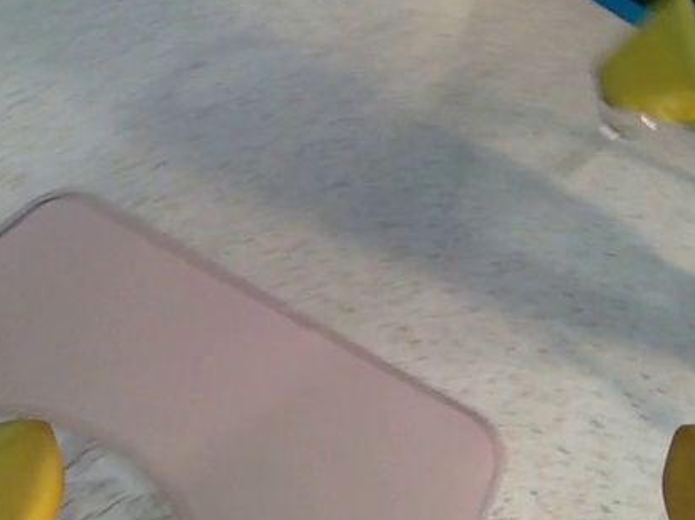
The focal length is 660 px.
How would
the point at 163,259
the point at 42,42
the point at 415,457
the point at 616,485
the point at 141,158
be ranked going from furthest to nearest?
the point at 42,42, the point at 141,158, the point at 616,485, the point at 163,259, the point at 415,457

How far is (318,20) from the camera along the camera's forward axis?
1.576 feet

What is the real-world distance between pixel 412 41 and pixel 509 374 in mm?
280

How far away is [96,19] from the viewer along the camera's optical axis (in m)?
0.421

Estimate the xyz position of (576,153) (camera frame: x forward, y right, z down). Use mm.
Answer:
(453, 161, -75)

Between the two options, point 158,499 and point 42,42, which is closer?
point 158,499

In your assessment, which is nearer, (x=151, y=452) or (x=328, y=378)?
(x=151, y=452)

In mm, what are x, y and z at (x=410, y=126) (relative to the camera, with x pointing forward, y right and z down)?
(428, 42, -88)

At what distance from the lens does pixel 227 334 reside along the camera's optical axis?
0.680ft

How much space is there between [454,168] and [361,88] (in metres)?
0.088

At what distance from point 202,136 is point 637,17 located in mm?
474

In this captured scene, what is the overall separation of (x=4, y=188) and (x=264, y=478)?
0.226 m

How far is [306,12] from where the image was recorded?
1.585ft

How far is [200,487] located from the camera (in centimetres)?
17.8

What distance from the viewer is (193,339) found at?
0.204 meters

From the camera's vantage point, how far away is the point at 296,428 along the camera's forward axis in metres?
0.194

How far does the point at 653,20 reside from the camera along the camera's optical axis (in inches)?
7.64

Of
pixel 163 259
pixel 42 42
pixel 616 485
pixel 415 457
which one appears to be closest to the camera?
pixel 415 457

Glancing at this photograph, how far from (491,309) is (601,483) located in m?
0.098

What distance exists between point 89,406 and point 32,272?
50 millimetres

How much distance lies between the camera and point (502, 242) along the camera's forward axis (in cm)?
38.3

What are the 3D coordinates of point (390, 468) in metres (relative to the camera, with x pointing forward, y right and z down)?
(0.193, 0.012, 0.060)
